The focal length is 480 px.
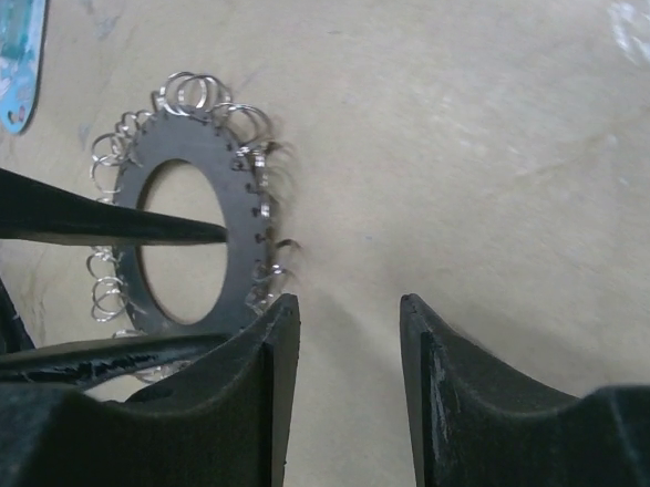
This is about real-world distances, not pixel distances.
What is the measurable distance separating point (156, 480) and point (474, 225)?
5.10 inches

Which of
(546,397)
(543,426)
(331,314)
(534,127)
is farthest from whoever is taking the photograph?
(331,314)

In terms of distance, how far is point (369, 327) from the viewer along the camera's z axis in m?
0.184

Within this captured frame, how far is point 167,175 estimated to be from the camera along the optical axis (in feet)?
0.885

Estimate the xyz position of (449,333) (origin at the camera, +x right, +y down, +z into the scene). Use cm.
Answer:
(2.8, 2.0, 10.7)

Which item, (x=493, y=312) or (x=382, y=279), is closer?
(x=493, y=312)

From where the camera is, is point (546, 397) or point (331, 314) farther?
point (331, 314)

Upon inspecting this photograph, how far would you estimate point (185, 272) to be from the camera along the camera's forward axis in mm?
260

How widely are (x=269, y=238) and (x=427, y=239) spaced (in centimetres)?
7.7

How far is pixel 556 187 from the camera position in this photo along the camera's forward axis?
140mm

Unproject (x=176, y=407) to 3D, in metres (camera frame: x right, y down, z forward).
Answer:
(-0.019, 0.022, 0.063)

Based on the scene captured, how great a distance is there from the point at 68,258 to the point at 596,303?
339 mm

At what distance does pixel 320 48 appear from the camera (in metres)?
0.199

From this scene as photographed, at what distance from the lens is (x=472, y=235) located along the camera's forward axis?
0.516 ft

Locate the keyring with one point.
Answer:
(192, 141)

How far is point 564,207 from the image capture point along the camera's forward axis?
5.47 inches

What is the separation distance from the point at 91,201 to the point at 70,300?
248mm

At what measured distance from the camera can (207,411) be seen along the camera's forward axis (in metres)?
0.061
